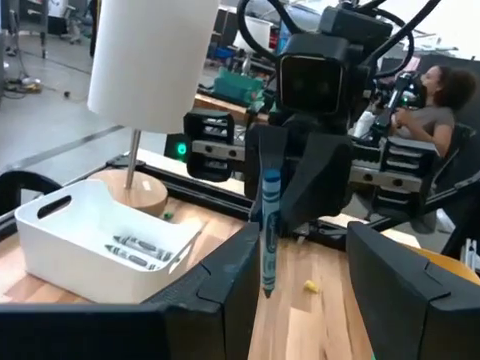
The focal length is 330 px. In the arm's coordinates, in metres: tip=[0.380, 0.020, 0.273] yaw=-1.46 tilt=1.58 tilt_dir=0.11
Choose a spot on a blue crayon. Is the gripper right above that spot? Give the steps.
Blue crayon: pixel (270, 216)
Spot straight below the gripper: below the image
Error right in the image ≈ -0.008 m
Error up in the image ≈ 0.057 m
Image right, in the arm's axes = (cos(yaw), sin(yaw)) = (cos(-1.46), sin(-1.46)) = (0.111, -0.994)
Image up, in the arm's axes = (-sin(yaw), cos(yaw)) = (0.994, 0.111)
Move = error right × image right + error up × image up = -0.008 × (0.111, -0.994) + 0.057 × (0.994, 0.111) = (0.056, 0.014) m
New position = tip + move = (0.380, 0.020) + (0.056, 0.014) = (0.436, 0.034) m
Length of the move = √(0.056² + 0.014²) = 0.058 m
Lined up (within 0.02 m)? 0.058 ≥ 0.02, so no
